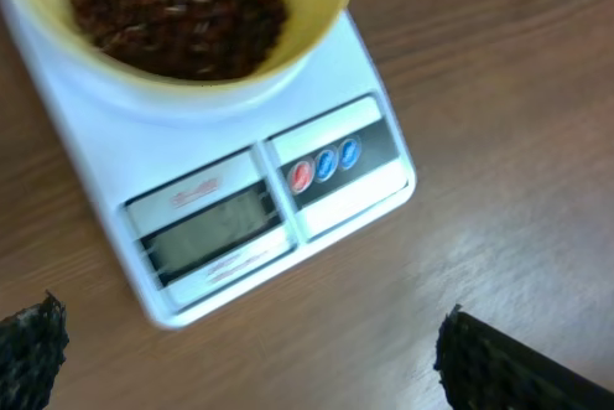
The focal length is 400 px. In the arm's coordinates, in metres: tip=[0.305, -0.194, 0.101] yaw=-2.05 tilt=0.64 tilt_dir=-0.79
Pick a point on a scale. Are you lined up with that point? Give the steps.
Scale: at (220, 231)
Spot straight below the gripper: (209, 290)
Gap right in the image ≈ 0.004 m
Gap up in the image ≈ 0.028 m
Image right, in the arm's axes = (cos(yaw), sin(yaw)) = (cos(-2.05), sin(-2.05)) = (-0.461, -0.887)
Image up, in the arm's axes = (-sin(yaw), cos(yaw)) = (0.887, -0.461)
Move = gap right · image right + gap up · image up = 0.004 · (-0.461, -0.887) + 0.028 · (0.887, -0.461) = (0.023, -0.016) m
New position = tip + move = (0.305, -0.194) + (0.023, -0.016) = (0.328, -0.210) m
Distance to move = √(0.023² + (-0.016)²) = 0.028 m
Lined up (within 0.02 m)? 0.028 ≥ 0.02, so no
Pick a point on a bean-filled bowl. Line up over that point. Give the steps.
Bean-filled bowl: at (322, 20)
Spot straight below the gripper: (209, 290)
Gap right in the image ≈ 0.029 m
Gap up in the image ≈ 0.100 m
Image right, in the arm's axes = (cos(yaw), sin(yaw)) = (cos(-2.05), sin(-2.05)) = (-0.461, -0.887)
Image up, in the arm's axes = (-sin(yaw), cos(yaw)) = (0.887, -0.461)
Move = gap right · image right + gap up · image up = 0.029 · (-0.461, -0.887) + 0.100 · (0.887, -0.461) = (0.075, -0.072) m
New position = tip + move = (0.305, -0.194) + (0.075, -0.072) = (0.380, -0.266) m
Distance to move = √(0.075² + (-0.072)²) = 0.104 m
Already lined up (within 0.02 m)? 0.104 ≥ 0.02, so no
